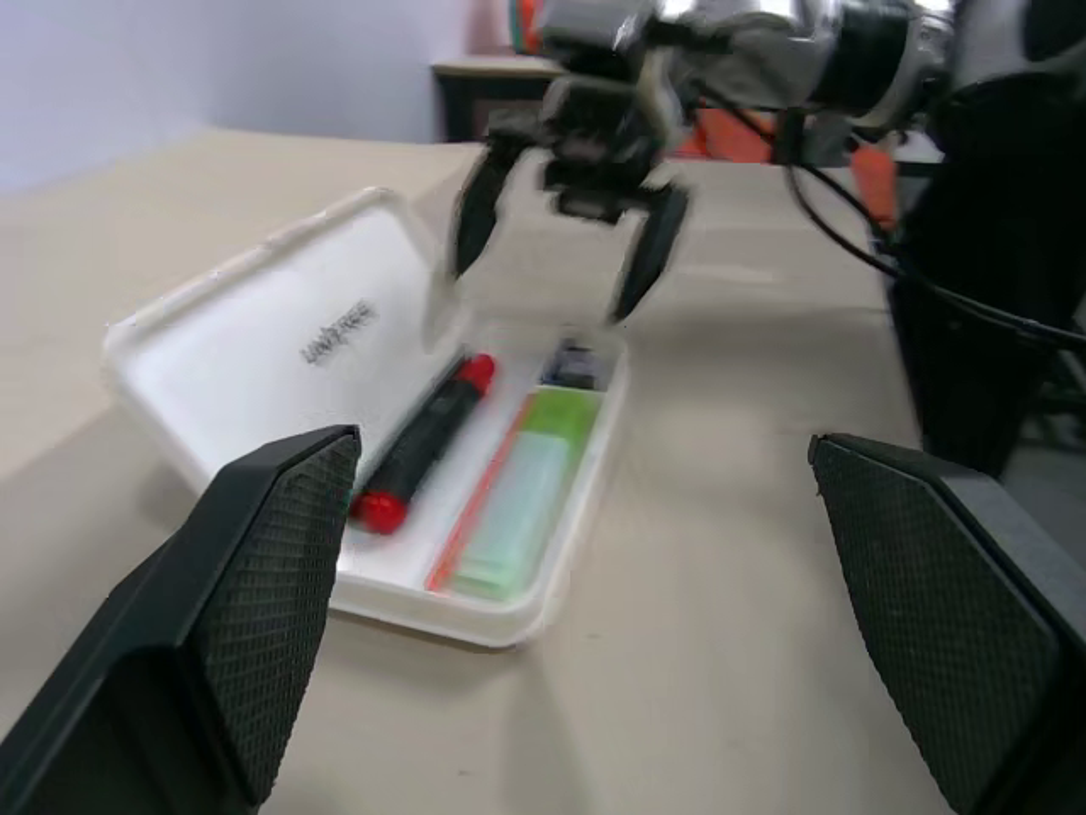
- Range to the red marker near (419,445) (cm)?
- approximately 27.4 centimetres
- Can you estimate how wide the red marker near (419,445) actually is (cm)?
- approximately 2.0 centimetres
